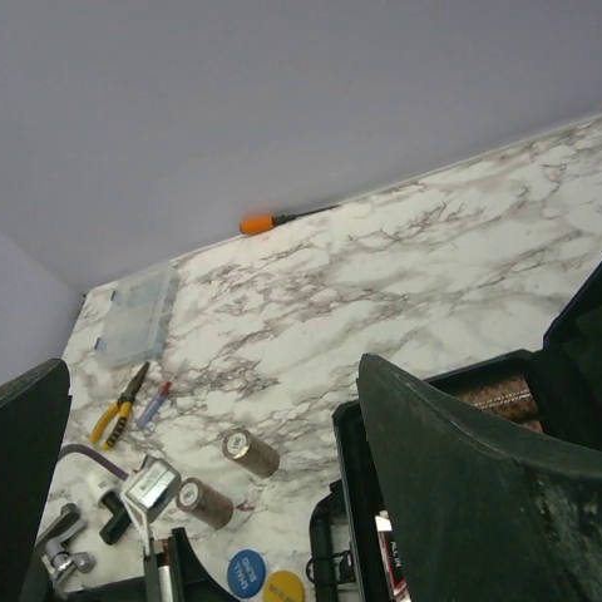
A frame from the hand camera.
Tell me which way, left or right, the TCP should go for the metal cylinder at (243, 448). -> The metal cylinder at (243, 448)? right.
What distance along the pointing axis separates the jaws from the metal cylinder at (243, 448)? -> Estimated 15.9 cm.
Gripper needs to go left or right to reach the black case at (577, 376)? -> Right, judging by the image.
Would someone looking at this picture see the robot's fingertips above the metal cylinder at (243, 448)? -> Yes.
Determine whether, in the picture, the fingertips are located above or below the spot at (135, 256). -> The fingertips appear below the spot at (135, 256) in the picture.
